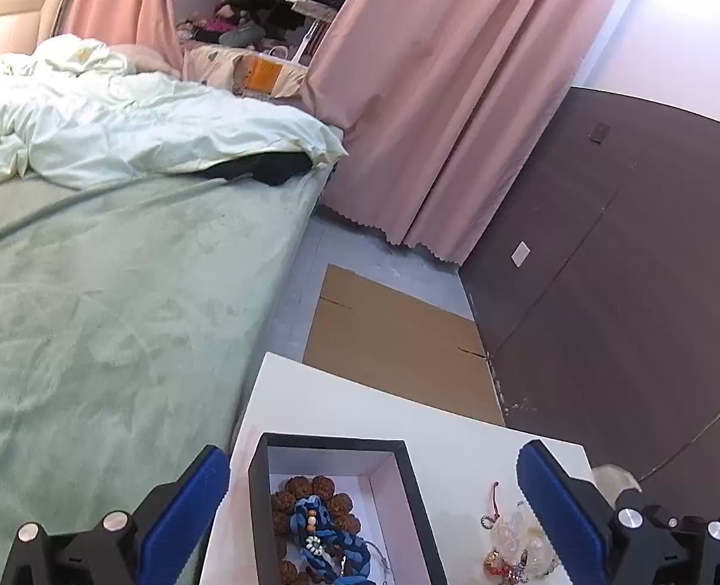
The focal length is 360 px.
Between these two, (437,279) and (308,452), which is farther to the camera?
(437,279)

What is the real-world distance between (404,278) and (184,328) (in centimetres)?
134.6

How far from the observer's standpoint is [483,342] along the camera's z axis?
4.695ft

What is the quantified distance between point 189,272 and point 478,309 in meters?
1.384

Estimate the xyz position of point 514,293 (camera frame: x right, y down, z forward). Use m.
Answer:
(0.612, -0.006, 1.348)

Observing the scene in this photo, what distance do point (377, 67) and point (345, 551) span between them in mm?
1578

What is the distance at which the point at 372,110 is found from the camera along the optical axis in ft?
4.780

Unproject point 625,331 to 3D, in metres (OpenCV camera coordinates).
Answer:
(0.697, 0.078, 0.763)

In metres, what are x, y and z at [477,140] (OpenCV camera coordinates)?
(0.510, -0.695, 1.463)

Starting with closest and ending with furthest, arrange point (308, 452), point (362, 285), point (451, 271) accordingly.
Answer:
point (308, 452)
point (362, 285)
point (451, 271)

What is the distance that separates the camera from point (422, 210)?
167.3 centimetres

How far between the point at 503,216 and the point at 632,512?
1.763 meters

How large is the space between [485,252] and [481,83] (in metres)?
0.818

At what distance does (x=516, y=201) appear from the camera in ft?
5.141

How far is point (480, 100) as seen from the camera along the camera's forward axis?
1.378 metres

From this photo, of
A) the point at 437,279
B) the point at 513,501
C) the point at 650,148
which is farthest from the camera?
the point at 437,279

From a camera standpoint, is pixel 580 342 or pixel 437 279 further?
pixel 437 279

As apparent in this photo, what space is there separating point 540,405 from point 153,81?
1572 millimetres

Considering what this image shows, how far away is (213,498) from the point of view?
0.089 metres

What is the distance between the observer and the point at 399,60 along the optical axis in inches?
51.11

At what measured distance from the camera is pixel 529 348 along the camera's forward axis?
3.733 feet

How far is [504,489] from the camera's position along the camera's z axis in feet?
1.031
